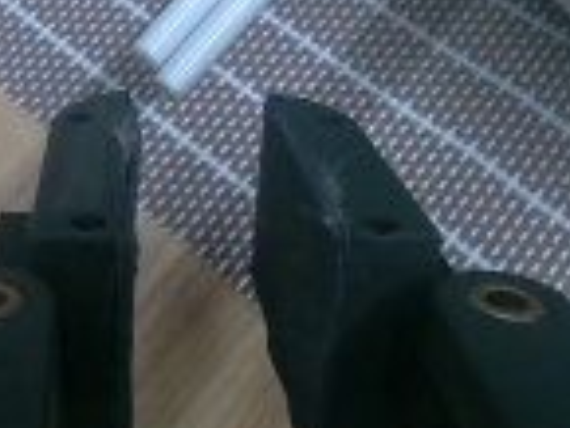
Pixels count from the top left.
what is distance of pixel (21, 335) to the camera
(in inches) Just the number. 2.6
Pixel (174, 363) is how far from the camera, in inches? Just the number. 4.8
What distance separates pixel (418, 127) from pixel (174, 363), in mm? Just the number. 51
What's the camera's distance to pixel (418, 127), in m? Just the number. 0.136
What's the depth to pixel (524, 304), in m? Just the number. 0.078
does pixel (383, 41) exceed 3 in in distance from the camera Yes
